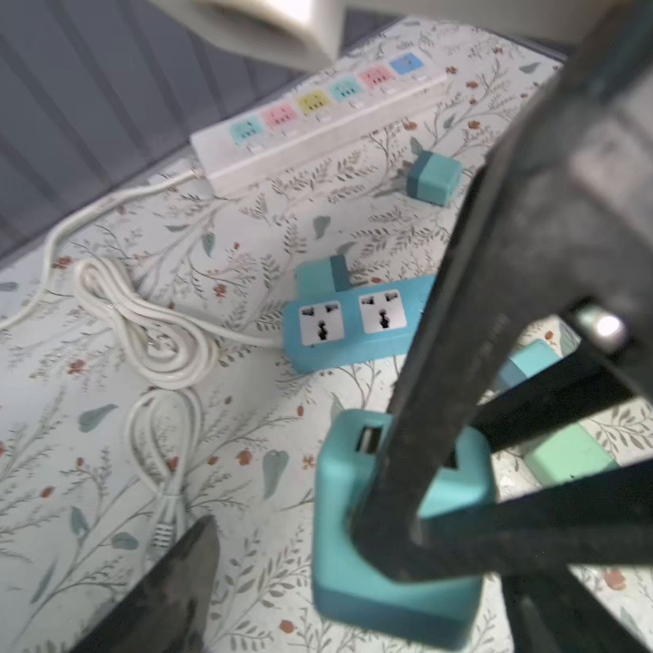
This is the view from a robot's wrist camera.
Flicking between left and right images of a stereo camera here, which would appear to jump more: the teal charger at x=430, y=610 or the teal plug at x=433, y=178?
The teal charger
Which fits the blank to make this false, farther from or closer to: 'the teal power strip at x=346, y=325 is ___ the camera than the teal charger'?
Closer to
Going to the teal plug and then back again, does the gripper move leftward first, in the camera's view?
No
